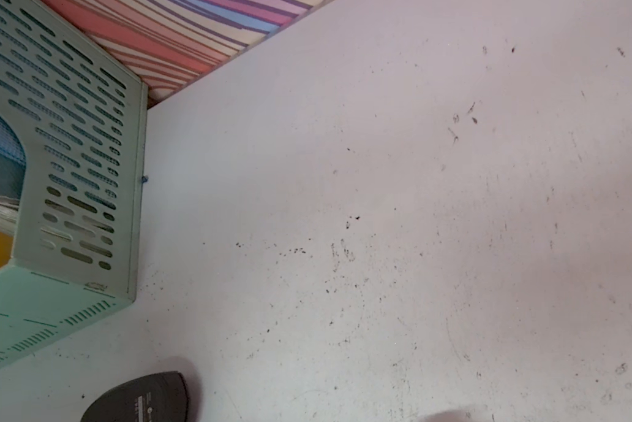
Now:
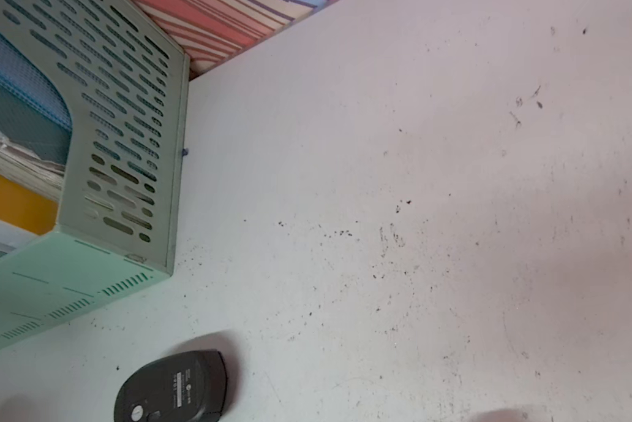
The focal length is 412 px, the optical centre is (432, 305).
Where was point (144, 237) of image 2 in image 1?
[104, 265]
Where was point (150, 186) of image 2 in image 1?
[109, 214]
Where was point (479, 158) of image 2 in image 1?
[421, 173]
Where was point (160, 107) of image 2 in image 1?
[117, 137]
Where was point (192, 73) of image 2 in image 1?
[151, 101]
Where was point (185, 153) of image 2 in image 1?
[145, 180]
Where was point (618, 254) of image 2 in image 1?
[548, 257]
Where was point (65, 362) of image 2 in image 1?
[30, 394]
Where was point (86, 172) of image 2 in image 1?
[41, 204]
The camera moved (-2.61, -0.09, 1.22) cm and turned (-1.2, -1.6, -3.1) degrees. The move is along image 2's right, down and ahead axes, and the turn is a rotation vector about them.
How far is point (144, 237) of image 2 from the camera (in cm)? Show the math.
In image 1: (104, 265)
Lens distortion: small
Without the rotation = (104, 265) rotated by (1.2, 1.6, 3.1) degrees = (124, 240)
Disparity in x = 124 - 144 = -20 px
Pixels from centre = 124 - 432 = -308 px
Depth = (focal length * move right - pixels from centre * move ahead) / disparity = (412 * (-2.61) - (-308) * 1.22) / (-20) = (-1075.32 - (-375.76)) / (-20) = -699.56 / (-20) = 35.0 cm
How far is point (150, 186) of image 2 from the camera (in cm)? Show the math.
In image 1: (109, 214)
Lens distortion: small, but non-square pixels can throw off triangulation
Depth by eye: about 37.9 cm
